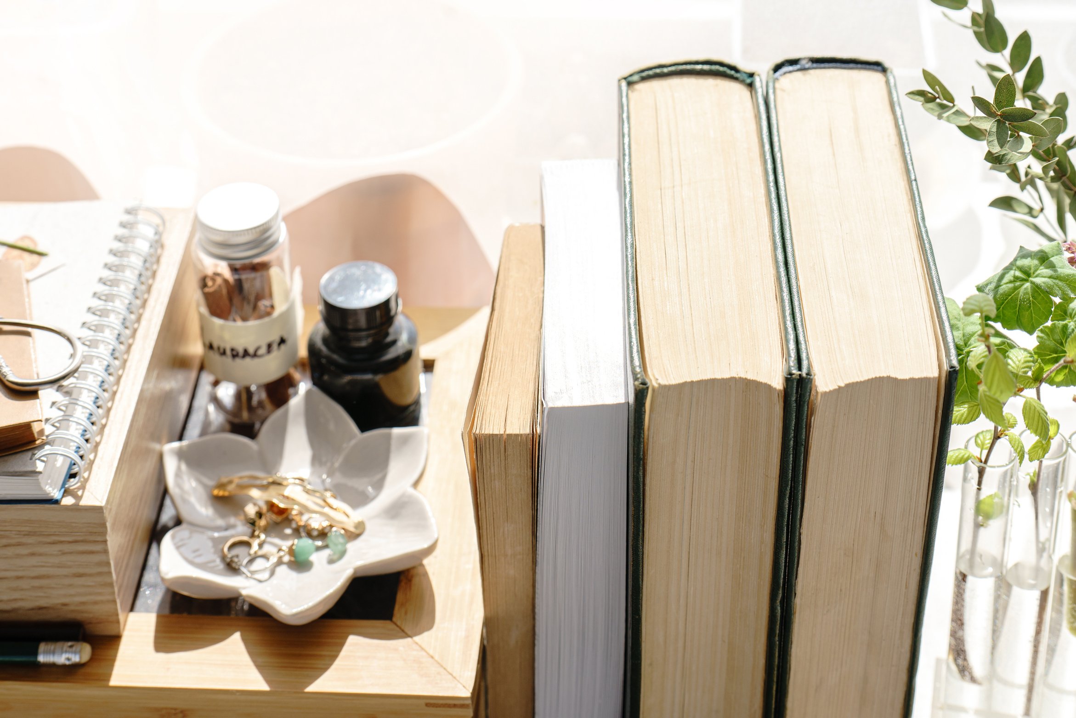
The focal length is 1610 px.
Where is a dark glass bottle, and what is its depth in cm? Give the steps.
Pixel: (367, 348)
Opposite edges: (345, 264), (384, 425)
Apparent span = √((384 − 345)² + (425 − 264)²) = 166 px
Physical span ≈ 7.6 cm
Distance from the camera = focal length × physical span / apparent span = 1610 × 7.6 / 166 = 73.7 cm
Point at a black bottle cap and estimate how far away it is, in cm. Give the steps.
Pixel: (359, 296)
Opposite edges: (319, 303), (396, 291)
Apparent span = √((396 − 319)² + (303 − 291)²) = 78 px
Physical span ≈ 3.5 cm
Distance from the camera = focal length × physical span / apparent span = 1610 × 3.5 / 78 = 72.2 cm
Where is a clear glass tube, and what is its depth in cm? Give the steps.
Pixel: (978, 575)
Opposite edges: (965, 706), (998, 441)
Apparent span = √((998 − 965)² + (706 − 441)²) = 267 px
Physical span ≈ 11.6 cm
Distance from the camera = focal length × physical span / apparent span = 1610 × 11.6 / 267 = 69.9 cm
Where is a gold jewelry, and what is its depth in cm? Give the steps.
Pixel: (291, 498)
Opposite edges: (221, 478), (365, 523)
Apparent span = √((365 − 221)² + (523 − 478)²) = 151 px
Physical span ≈ 6.7 cm
Distance from the camera = focal length × physical span / apparent span = 1610 × 6.7 / 151 = 71.4 cm
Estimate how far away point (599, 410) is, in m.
0.60
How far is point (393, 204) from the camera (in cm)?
90.4
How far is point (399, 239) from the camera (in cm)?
90.4
